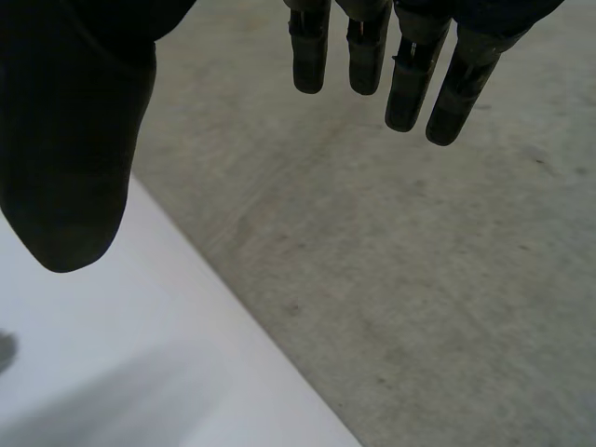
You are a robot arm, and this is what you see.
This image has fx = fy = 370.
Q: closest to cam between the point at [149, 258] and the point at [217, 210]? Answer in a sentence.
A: Of the point at [217, 210] and the point at [149, 258], the one nearer the lens is the point at [149, 258].
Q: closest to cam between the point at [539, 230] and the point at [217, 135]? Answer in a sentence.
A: Of the point at [217, 135] and the point at [539, 230], the one nearer the lens is the point at [539, 230].
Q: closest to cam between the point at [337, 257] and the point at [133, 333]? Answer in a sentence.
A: Of the point at [133, 333] and the point at [337, 257], the one nearer the lens is the point at [133, 333].
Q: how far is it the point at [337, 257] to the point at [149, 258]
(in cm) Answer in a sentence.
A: A straight line from the point at [337, 257] to the point at [149, 258] would be 32.7 centimetres long.
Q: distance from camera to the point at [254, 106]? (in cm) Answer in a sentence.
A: The camera is separated from the point at [254, 106] by 73.4 centimetres.
